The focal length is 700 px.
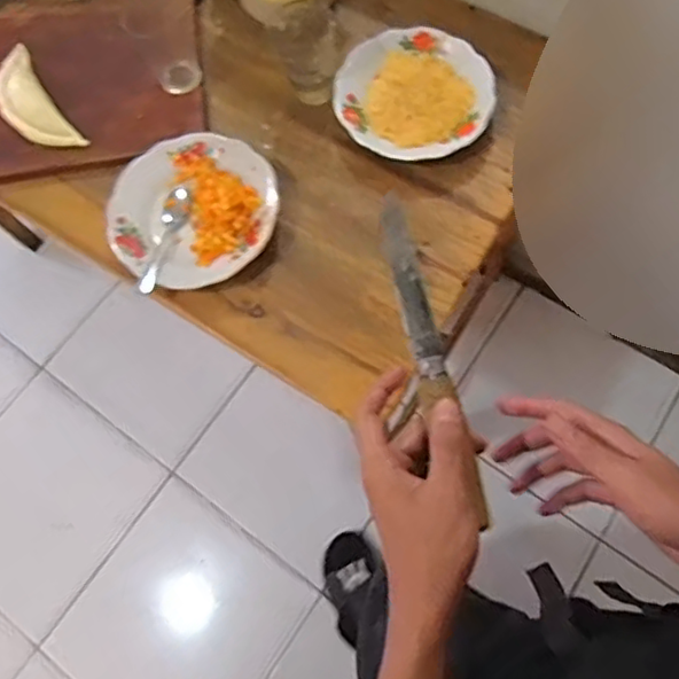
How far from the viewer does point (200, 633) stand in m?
1.64

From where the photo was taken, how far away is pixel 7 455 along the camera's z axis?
1.61m

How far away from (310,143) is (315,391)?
0.32 m

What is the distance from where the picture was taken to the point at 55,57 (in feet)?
3.05

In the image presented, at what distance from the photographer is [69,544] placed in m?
1.58

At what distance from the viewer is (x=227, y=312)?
0.83 meters

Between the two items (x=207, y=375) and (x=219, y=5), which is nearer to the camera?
(x=219, y=5)

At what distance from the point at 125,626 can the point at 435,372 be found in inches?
51.91

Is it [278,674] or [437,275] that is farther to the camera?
[278,674]

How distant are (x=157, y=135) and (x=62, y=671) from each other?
109.4 cm

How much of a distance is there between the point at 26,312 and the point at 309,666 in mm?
996

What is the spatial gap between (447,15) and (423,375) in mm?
655

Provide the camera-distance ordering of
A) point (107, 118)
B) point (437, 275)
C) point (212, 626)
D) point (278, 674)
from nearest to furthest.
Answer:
point (437, 275), point (107, 118), point (278, 674), point (212, 626)

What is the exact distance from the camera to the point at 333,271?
838 millimetres

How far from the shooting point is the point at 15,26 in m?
0.93

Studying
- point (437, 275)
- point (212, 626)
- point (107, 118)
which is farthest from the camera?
point (212, 626)

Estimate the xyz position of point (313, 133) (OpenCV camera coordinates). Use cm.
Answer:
(-3.4, -27.1, 88.9)

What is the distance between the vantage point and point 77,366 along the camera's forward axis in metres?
1.56

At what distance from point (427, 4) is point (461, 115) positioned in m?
0.21

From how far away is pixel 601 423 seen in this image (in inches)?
18.79

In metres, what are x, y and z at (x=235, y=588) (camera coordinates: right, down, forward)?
(-0.239, 0.570, 1.729)

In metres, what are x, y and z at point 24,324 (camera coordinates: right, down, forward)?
(-0.733, -0.044, 1.671)

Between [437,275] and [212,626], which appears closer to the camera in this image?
[437,275]
